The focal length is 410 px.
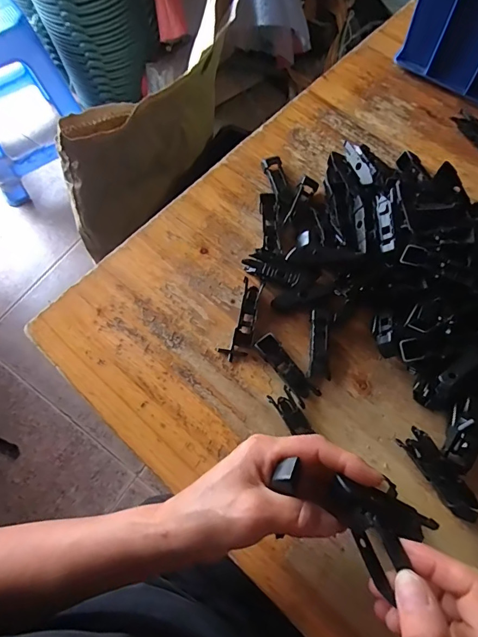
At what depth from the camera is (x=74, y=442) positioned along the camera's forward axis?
1055mm

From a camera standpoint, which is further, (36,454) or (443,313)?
(36,454)

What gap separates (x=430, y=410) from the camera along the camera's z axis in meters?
0.343

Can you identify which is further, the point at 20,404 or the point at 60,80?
the point at 60,80

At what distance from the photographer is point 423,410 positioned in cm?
34.5

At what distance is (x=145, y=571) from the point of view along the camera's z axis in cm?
26.7

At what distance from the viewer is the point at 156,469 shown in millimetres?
331

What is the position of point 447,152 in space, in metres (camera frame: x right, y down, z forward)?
(0.224, -0.178, 0.442)

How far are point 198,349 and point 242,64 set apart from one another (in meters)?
1.194

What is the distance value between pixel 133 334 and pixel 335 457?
0.211m

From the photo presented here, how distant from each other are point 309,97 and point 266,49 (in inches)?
33.64

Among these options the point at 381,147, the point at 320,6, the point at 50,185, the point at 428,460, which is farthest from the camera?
the point at 50,185

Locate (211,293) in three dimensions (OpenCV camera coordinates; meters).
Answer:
(-0.026, -0.024, 0.390)

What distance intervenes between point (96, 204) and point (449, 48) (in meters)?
0.633

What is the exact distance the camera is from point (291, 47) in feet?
3.860

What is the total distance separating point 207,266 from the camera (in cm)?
40.0

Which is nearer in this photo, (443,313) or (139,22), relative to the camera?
(443,313)

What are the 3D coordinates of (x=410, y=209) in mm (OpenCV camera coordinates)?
(160, -102, 384)

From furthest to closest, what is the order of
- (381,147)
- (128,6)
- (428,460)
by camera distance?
(128,6)
(381,147)
(428,460)

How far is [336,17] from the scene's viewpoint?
120.3 centimetres

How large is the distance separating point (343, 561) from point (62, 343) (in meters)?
0.295

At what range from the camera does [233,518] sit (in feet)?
0.759

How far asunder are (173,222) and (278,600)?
343mm
